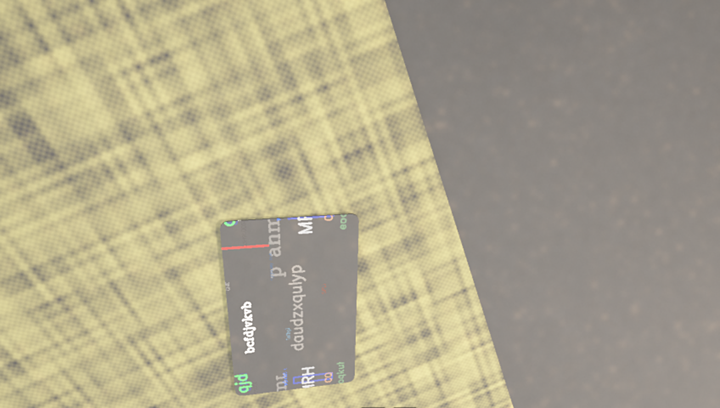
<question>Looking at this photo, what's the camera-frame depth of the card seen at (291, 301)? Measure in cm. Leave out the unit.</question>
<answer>21</answer>
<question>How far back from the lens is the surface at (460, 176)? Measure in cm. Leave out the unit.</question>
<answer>20</answer>
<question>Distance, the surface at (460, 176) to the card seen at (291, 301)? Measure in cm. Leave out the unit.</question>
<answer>9</answer>
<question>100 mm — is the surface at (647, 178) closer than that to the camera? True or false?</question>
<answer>false</answer>
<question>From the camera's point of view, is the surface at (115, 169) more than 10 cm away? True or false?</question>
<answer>true</answer>
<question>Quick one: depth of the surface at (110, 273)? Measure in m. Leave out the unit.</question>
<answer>0.19</answer>
